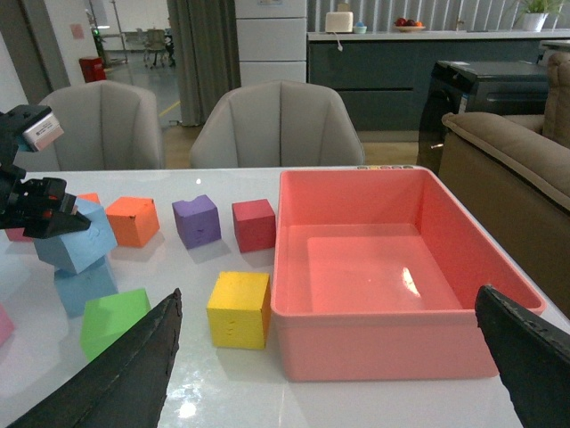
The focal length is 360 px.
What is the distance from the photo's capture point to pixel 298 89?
104.0 centimetres

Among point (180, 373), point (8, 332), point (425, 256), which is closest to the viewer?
point (180, 373)

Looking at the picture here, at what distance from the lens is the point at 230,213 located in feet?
2.248

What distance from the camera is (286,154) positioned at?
3.580 feet

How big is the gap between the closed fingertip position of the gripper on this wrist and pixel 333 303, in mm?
384

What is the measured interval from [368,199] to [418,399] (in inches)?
13.27

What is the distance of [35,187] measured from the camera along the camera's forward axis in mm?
346

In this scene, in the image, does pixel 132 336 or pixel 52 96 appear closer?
pixel 132 336

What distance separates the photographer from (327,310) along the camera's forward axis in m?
0.459

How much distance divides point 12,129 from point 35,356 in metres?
0.258

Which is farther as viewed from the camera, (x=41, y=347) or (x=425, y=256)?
(x=425, y=256)

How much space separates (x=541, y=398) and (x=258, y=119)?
104.5 centimetres

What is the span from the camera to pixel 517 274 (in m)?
0.348

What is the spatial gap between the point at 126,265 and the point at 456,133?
152.9cm

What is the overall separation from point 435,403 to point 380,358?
0.074 metres

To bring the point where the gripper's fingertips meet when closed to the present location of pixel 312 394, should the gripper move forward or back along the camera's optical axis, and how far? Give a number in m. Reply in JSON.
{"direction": "forward", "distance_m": 0.259}

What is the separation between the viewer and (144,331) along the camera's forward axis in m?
0.081

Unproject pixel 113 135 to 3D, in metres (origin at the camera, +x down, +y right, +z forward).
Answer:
(-0.255, -0.526, 1.078)

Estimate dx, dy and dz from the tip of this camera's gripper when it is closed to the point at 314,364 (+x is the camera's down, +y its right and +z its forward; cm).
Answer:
(12.1, 2.1, 24.8)

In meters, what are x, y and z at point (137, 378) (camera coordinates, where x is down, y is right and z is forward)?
(0.034, -0.032, 0.075)

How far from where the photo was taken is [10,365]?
39.7cm

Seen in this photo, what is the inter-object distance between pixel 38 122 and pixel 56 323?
0.259 metres

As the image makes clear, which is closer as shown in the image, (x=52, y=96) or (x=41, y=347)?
(x=41, y=347)

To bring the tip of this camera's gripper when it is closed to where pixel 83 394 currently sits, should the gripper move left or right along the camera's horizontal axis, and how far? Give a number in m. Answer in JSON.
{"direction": "left", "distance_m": 0.045}

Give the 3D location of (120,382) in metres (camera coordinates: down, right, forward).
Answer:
(0.033, -0.033, 0.070)

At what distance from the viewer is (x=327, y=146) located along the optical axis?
3.375 feet

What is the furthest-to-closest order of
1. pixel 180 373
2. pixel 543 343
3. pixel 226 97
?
pixel 226 97
pixel 180 373
pixel 543 343
